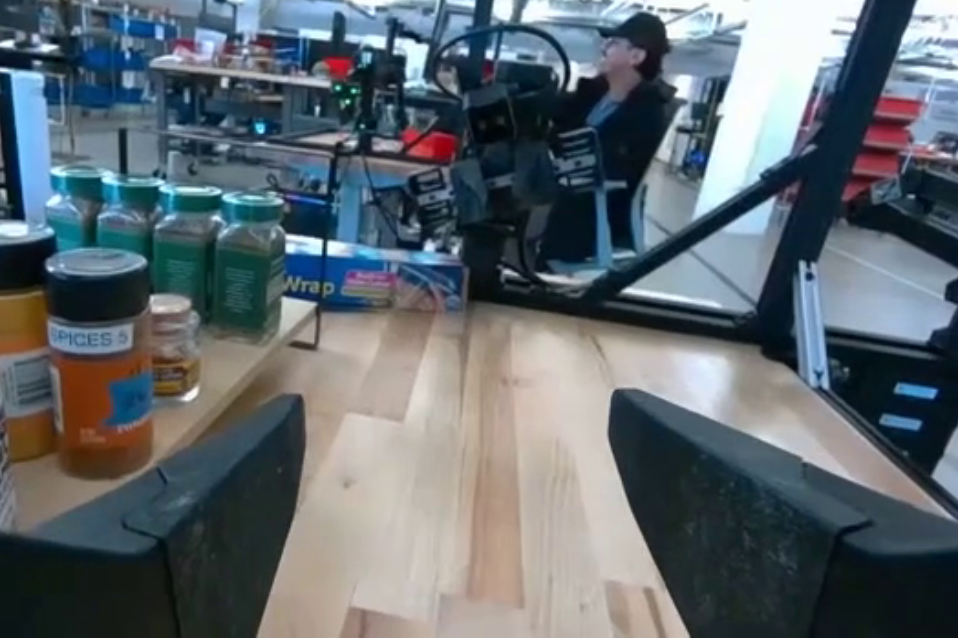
Operator: Which half of the picture (left or right) would you mask so that the jar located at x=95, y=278 disappears?
Robot: left
Operator: Would swinging the camera right bring the jar closer to the middle of the image?
Robot: no
